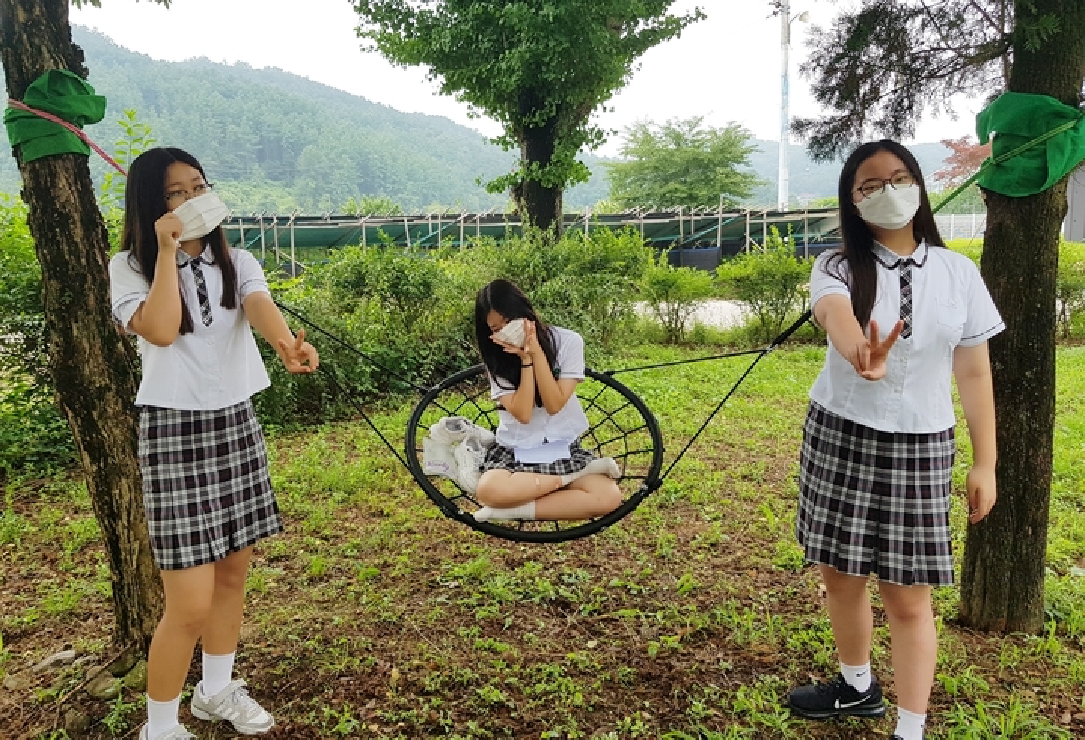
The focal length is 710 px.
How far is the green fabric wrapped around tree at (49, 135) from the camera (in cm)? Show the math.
Opposite edges: (3, 114), (105, 114)
Physical size ≈ 24.8 cm
Size in pixels = 105 - 3 = 102 px
Depth = focal length · physical size / size in pixels = 710 · 24.8 / 102 = 172.6 cm
